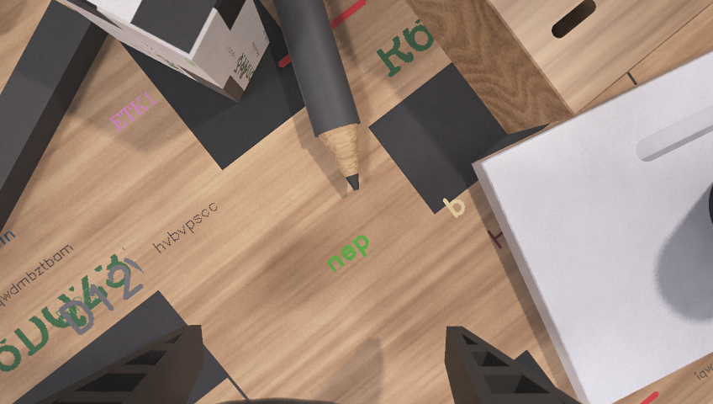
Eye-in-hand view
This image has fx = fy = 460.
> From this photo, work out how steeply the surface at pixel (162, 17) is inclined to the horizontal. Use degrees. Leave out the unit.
0
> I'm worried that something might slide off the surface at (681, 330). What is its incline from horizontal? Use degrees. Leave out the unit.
0
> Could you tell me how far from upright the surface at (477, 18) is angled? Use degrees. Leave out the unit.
0
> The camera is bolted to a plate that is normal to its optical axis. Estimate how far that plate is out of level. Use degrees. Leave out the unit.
4
